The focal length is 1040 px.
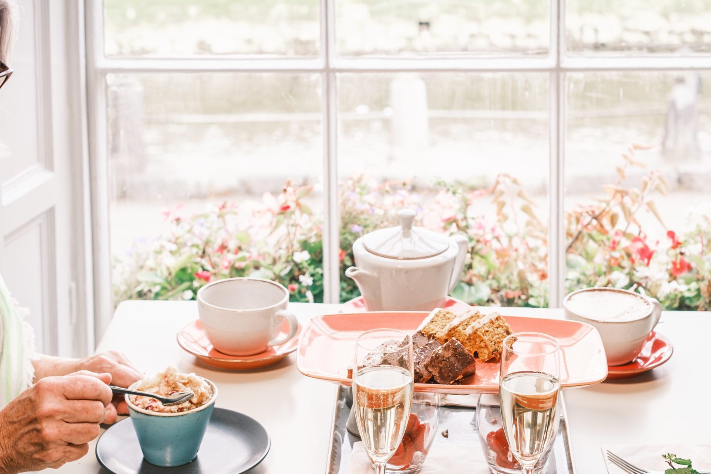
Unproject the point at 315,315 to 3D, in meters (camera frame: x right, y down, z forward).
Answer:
(-0.08, 0.15, 2.05)

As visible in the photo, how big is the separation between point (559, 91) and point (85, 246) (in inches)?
58.1

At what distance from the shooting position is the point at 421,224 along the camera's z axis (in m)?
3.09

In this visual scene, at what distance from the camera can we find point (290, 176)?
124 inches

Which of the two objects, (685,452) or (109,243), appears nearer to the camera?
(685,452)

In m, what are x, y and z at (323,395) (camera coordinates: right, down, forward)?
(-0.05, 0.26, 1.70)

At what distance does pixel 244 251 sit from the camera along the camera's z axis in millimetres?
3168

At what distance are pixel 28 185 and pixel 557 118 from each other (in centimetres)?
148

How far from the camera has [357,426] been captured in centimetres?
137

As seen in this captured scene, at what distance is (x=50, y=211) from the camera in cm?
298

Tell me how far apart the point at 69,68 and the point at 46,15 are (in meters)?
0.21

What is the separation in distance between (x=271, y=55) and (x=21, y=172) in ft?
2.58

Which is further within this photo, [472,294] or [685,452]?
[472,294]

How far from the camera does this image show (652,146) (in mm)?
3003

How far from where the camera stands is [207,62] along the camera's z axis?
3.13 meters

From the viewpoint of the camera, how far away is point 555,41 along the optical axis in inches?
117

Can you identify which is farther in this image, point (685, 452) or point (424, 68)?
point (424, 68)

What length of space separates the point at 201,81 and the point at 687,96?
143 centimetres

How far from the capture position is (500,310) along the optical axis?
1877 mm

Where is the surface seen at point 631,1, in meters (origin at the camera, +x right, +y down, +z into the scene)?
(0.79, -0.67, 2.95)

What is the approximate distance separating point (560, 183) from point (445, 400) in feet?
5.03
